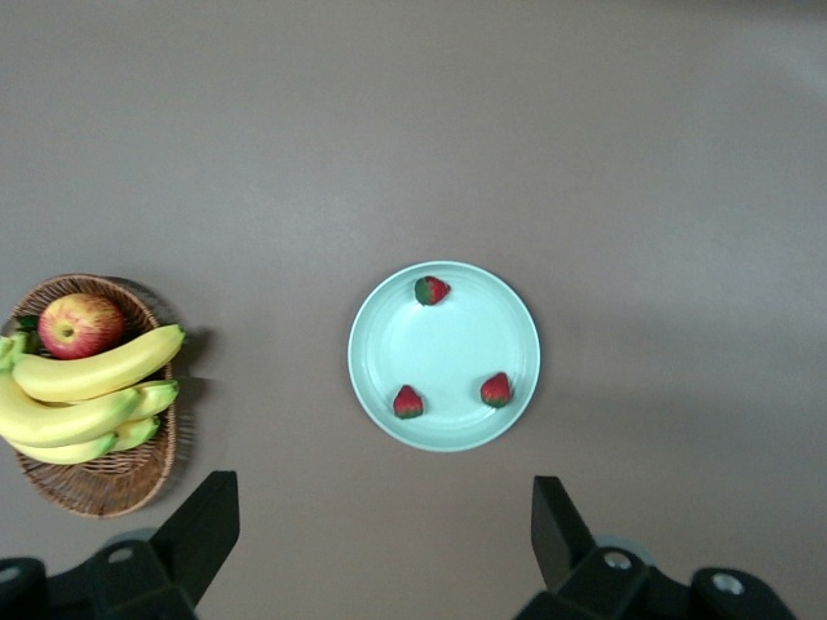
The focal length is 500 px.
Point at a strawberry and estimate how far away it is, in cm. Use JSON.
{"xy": [429, 289], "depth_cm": 51.1}
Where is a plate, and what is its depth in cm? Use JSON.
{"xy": [443, 348], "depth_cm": 53.9}
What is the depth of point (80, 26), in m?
0.554
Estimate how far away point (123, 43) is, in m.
0.551
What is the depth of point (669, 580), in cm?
10.5
